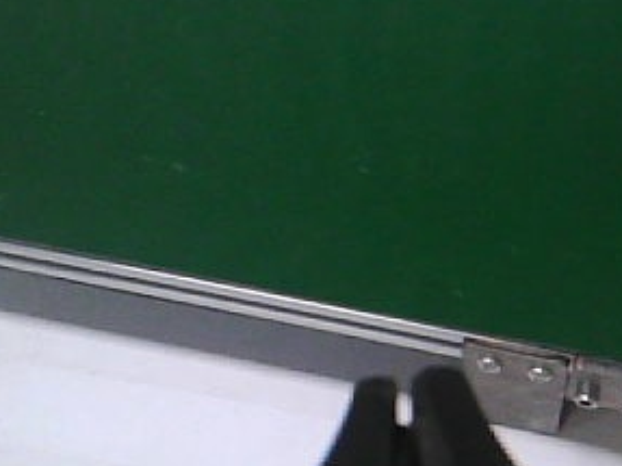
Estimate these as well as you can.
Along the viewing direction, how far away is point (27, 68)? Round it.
39 centimetres
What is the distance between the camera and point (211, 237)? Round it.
35 centimetres
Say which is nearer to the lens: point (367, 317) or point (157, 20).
Point (367, 317)
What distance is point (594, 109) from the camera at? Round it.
35 centimetres
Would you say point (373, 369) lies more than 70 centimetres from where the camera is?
No
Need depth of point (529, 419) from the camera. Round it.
37 centimetres
